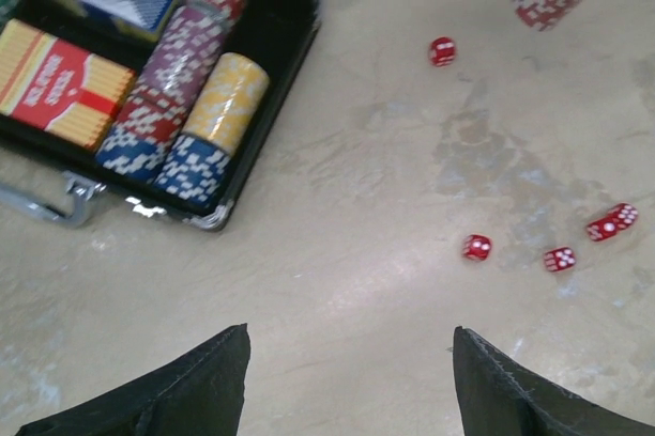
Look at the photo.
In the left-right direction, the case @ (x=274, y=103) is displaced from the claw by sixty-eight millimetres to the left.
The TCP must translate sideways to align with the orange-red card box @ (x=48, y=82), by two hundred twenty-two millimetres to the left.
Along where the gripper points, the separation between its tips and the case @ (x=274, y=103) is two hundred forty-two millimetres.
